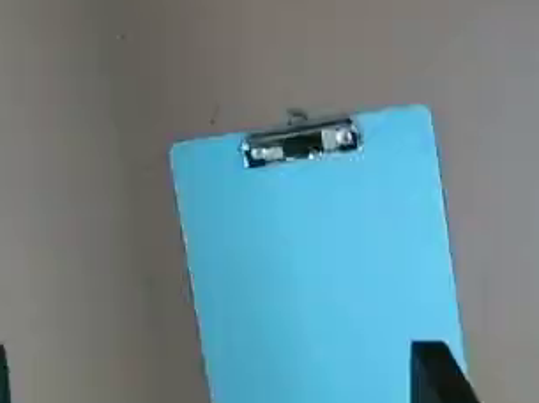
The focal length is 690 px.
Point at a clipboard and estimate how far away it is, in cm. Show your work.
Position in the image: (311, 220)
Edges: (198, 316), (452, 274)
Apparent size = sqrt((452 - 198)**2 + (316 - 274)**2) = 257 px
Physical size ~ 21.9 cm
Depth = focal length * physical size / apparent size = 690 * 21.9 / 257 = 58.8 cm
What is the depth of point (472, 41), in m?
0.568
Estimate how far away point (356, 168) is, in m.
0.566
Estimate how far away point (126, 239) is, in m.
0.577
